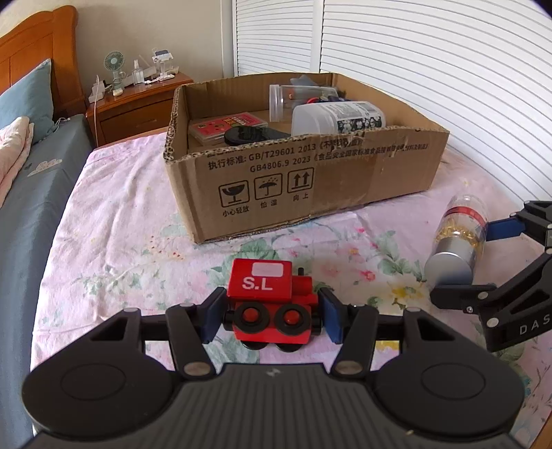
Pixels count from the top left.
depth reading for the point at x=207, y=188 - 15.9 centimeters
d(the point at x=304, y=203, the point at x=340, y=320) - 11.5 centimeters
the point at x=180, y=317 depth from viewpoint - 8.7 centimeters
